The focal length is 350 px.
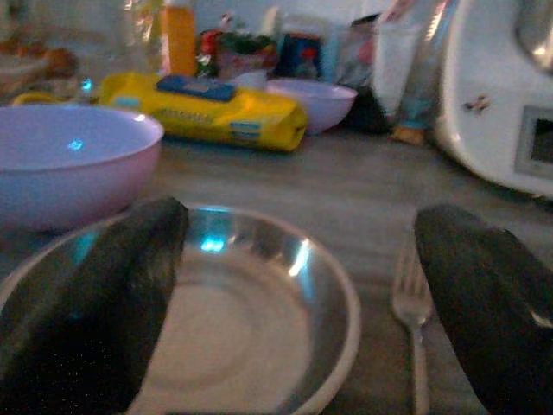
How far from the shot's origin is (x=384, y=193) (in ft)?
1.149

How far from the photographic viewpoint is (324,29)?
0.603 meters

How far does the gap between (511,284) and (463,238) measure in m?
0.015

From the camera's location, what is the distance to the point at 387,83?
55.7 cm

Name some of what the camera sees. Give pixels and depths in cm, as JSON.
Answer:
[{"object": "white appliance", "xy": [501, 104], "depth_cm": 38.2}]

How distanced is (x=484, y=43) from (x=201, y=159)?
13.95 inches

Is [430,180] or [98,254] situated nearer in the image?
[98,254]

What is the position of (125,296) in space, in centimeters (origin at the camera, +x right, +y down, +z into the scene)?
(-2.6, 1.7, 6.2)

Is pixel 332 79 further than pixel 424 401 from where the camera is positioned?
Yes

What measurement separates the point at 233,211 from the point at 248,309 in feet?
0.207

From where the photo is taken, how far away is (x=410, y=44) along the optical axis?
539mm

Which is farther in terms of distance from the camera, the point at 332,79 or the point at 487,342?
the point at 332,79

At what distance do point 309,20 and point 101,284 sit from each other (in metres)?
0.647

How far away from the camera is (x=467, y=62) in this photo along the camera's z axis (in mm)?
405

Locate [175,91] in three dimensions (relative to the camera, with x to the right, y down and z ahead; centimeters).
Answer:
(-11.2, -12.5, 40.0)

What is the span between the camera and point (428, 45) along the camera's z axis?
0.548 m

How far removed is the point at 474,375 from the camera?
73 millimetres

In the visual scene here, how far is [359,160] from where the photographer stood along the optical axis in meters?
0.433
